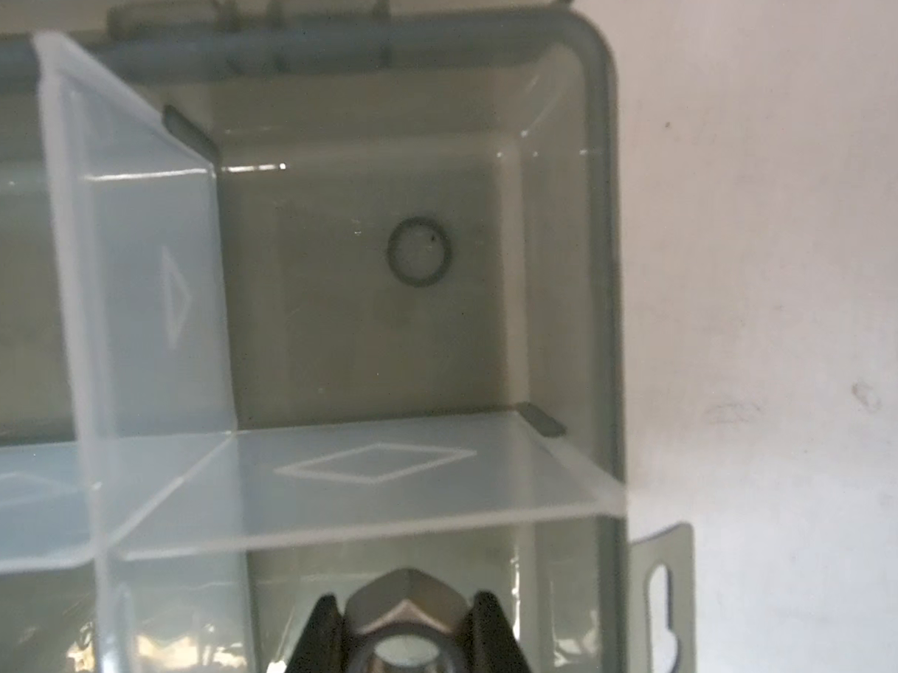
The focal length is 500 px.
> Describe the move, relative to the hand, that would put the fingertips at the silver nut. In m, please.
right: 0.001 metres, down: 0.000 metres, back: 0.006 metres
